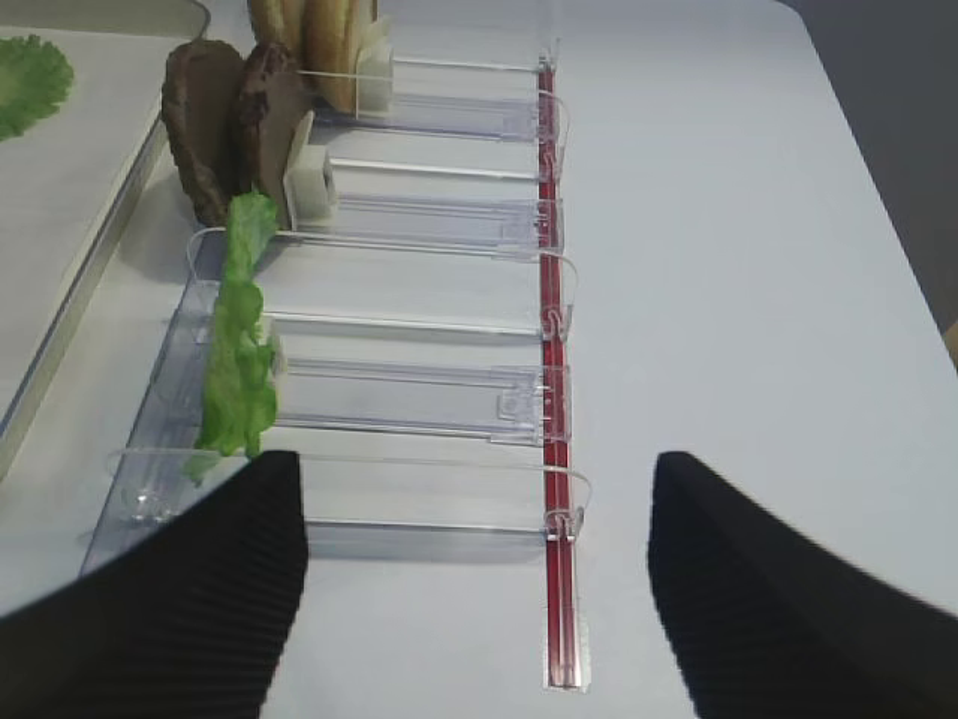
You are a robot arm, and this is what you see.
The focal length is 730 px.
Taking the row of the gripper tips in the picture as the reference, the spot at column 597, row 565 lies below it.
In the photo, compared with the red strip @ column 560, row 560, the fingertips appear higher.
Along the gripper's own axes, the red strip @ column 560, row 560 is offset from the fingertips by 33mm to the right, 125mm down and 137mm forward.
